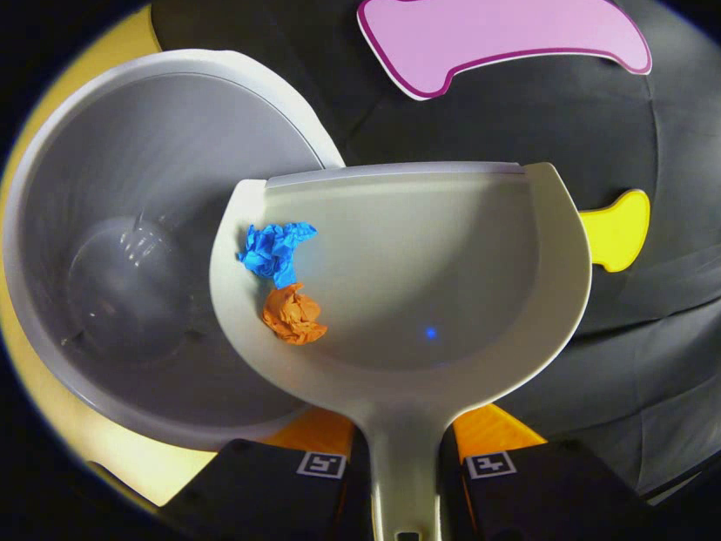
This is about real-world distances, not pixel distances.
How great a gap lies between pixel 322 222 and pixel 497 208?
0.118m

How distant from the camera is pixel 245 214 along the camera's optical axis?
0.531 feet

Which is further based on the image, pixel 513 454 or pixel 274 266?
pixel 274 266

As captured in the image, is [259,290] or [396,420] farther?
[259,290]

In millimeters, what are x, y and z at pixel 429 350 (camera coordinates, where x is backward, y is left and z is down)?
(-157, -40, 55)

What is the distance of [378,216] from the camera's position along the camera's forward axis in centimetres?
17.9

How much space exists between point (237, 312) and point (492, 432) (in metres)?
0.145

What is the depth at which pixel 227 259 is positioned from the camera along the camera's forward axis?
0.143 m

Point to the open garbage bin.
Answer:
(132, 203)

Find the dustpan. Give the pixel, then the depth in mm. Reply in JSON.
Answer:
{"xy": [411, 289], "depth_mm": 169}

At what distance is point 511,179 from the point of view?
16.1cm

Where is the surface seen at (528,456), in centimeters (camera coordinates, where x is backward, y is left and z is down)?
(-5.7, -4.9, 6.9)

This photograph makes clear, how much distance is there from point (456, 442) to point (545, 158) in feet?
1.108

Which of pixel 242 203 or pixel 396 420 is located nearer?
pixel 396 420

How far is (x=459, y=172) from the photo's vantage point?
16.7 centimetres

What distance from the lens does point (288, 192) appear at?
0.188 metres

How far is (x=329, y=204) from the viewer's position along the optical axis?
185mm

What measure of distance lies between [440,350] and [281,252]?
0.115 meters

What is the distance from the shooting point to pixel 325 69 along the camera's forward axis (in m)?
0.246
